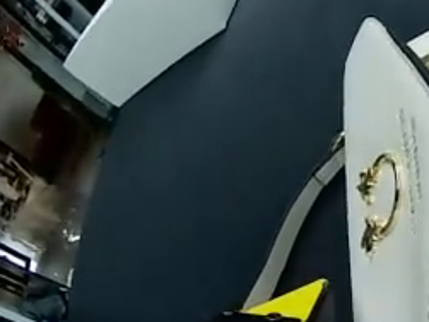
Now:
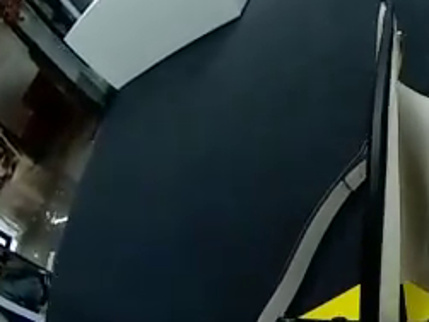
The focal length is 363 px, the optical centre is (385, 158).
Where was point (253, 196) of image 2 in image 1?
[245, 197]
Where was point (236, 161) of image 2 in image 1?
[229, 166]
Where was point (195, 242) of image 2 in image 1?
[196, 244]
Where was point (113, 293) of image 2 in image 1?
[126, 299]
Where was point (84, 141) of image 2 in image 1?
[93, 158]
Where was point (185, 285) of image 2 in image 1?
[189, 284]
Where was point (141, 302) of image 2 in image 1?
[151, 304]
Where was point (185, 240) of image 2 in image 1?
[187, 243]
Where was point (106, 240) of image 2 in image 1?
[117, 250]
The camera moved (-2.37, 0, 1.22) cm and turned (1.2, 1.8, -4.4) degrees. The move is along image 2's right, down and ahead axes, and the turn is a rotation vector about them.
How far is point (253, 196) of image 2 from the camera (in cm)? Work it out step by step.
Match in image 1: (245, 197)
Lens distortion: too large to triangulate
Depth by eye ≈ 24.3 cm
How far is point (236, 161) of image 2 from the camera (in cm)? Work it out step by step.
Match in image 1: (229, 166)
Lens distortion: too large to triangulate
Depth by eye ≈ 26.9 cm
